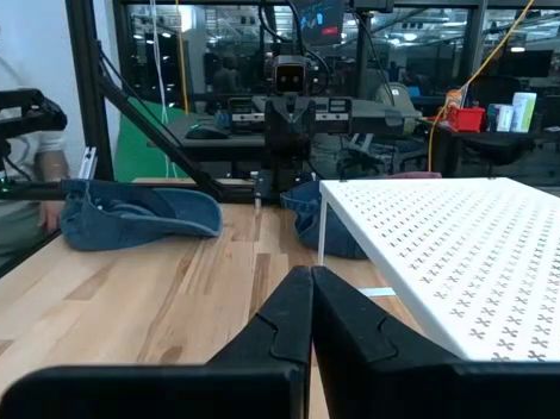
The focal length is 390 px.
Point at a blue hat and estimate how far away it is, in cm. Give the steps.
Position in the image: (118, 214)
Edges: (62, 215), (221, 215)
Span in the image = 221 - 62 = 159 px
Physical span ≈ 23.5 cm
Depth = focal length * physical span / span in the image = 390 * 23.5 / 159 = 57.6 cm
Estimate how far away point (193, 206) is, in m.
0.64
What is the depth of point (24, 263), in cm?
51.9
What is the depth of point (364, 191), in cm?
37.6
